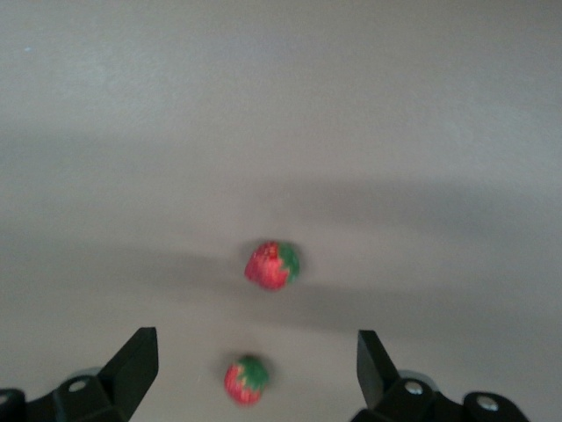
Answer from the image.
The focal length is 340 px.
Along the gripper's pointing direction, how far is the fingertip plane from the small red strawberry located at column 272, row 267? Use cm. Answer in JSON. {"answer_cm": 6.1}
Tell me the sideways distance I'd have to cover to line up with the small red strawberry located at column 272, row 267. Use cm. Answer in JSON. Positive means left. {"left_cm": -0.4}
